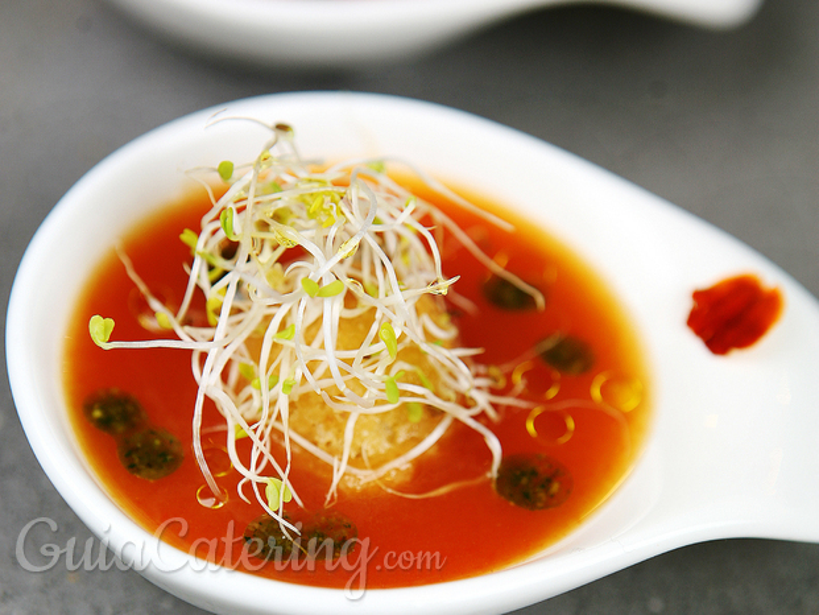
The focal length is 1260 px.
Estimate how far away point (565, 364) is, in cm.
10.4
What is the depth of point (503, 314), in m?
0.107
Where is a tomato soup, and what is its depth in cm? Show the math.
Pixel: (389, 527)
Edge pixels: (73, 420), (646, 412)
Apparent span = sqrt((646 - 73)^2 + (420 - 412)^2) = 573 px
Physical span ≈ 4.5 cm
Distance = focal length * physical span / apparent span = 1260 * 4.5 / 573 = 9.9 cm
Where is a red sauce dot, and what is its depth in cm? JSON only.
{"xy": [733, 313], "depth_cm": 9.7}
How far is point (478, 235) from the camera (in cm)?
11.1
